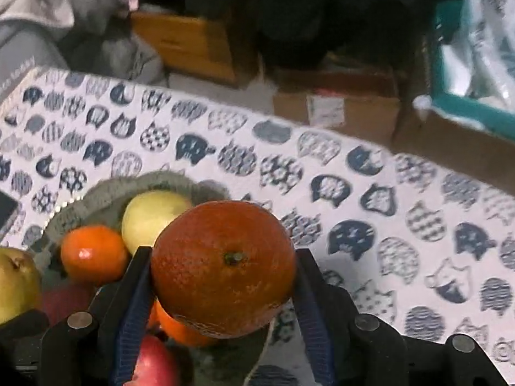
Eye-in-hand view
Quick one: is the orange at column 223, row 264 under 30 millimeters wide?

no

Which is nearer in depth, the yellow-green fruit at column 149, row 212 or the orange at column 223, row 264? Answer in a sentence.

The orange is closer.

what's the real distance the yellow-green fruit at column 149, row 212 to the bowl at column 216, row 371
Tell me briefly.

Approximately 139 millimeters.

